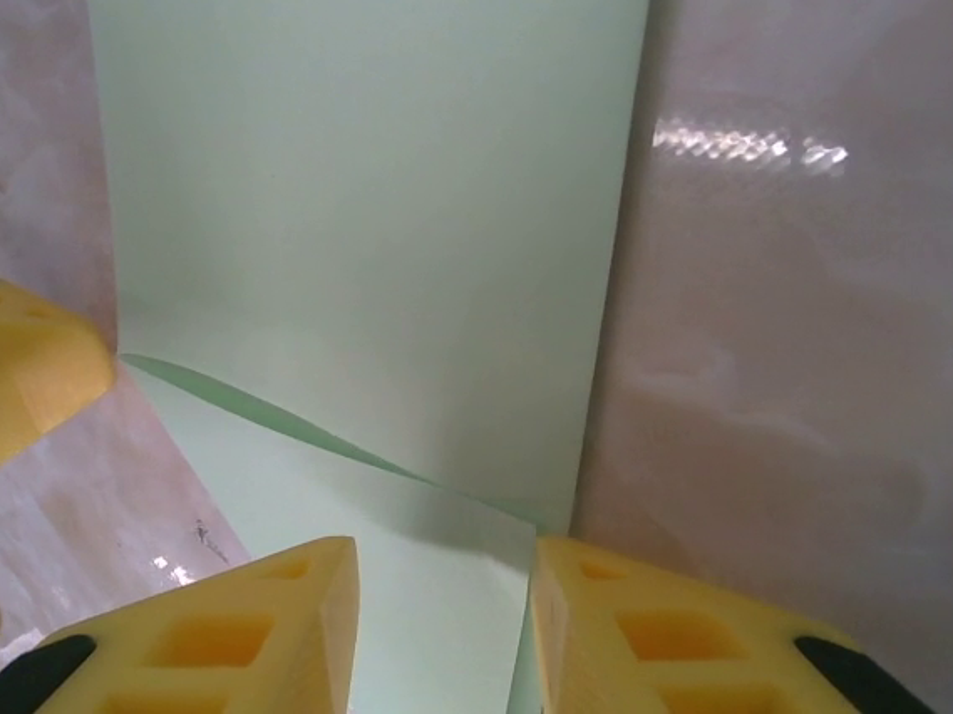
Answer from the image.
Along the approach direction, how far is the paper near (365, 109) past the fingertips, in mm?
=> 31
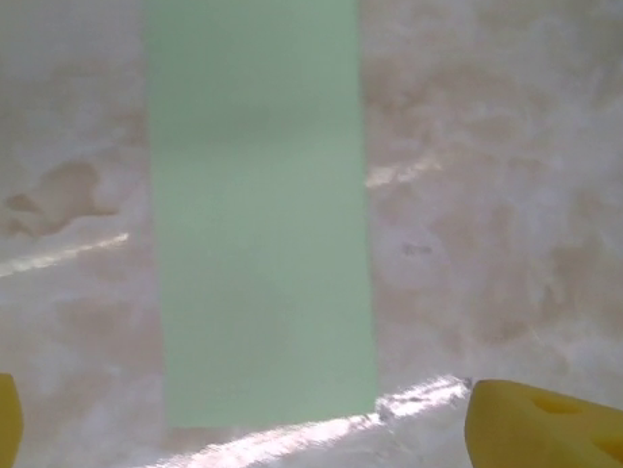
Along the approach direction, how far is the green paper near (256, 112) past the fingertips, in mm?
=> 164
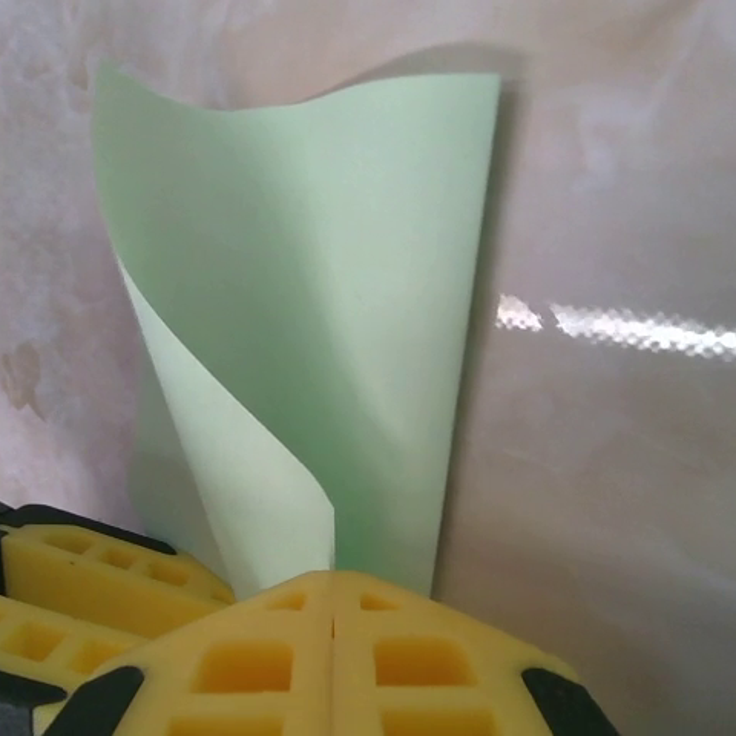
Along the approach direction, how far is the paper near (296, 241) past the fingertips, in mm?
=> 36
